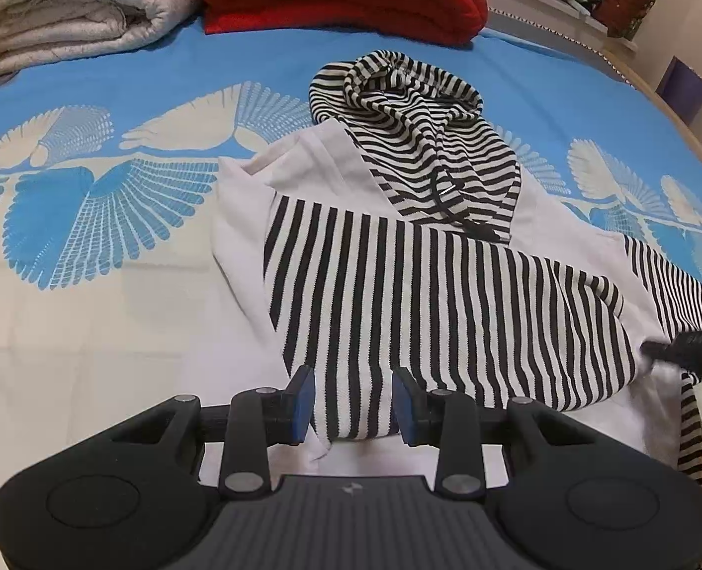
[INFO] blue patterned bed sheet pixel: x=115, y=102
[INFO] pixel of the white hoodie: x=245, y=231
